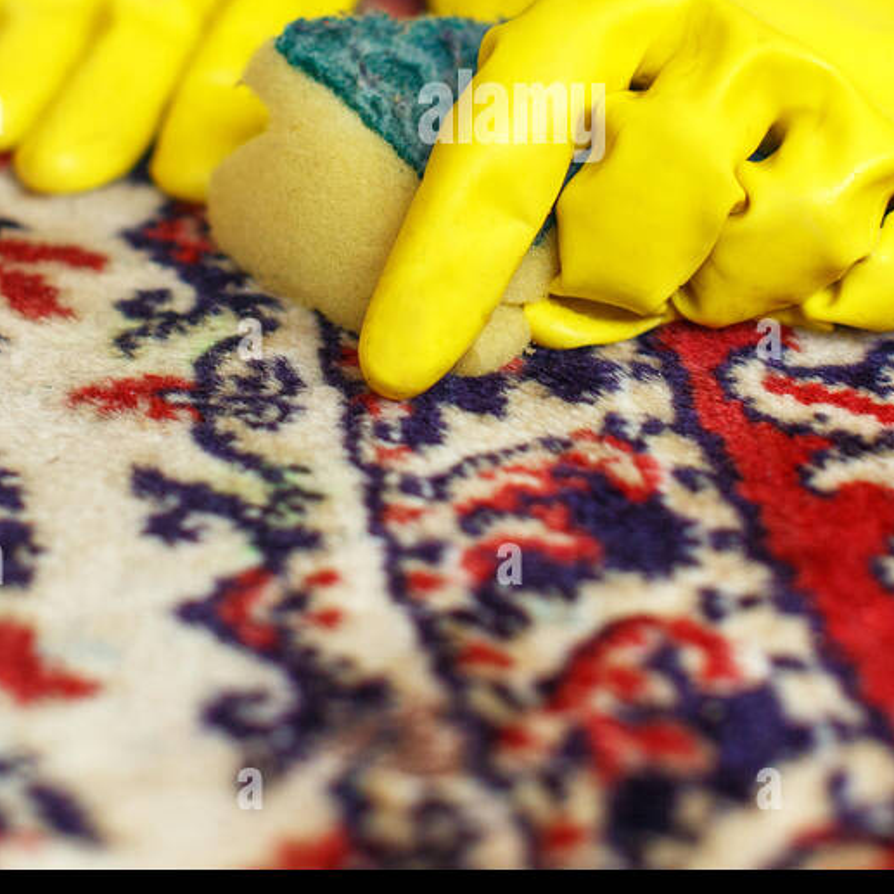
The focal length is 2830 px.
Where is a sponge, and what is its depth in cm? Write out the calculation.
Location: (353, 168)
Edge pixels: (322, 19), (460, 374)
Apparent size = √((460 - 322)² + (374 - 19)²) = 381 px
Physical size ≈ 8.5 cm
Depth = focal length · physical size / apparent size = 2830 · 8.5 / 381 = 63.1 cm
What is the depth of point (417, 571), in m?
0.583
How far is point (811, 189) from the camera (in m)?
0.607
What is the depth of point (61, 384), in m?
0.629
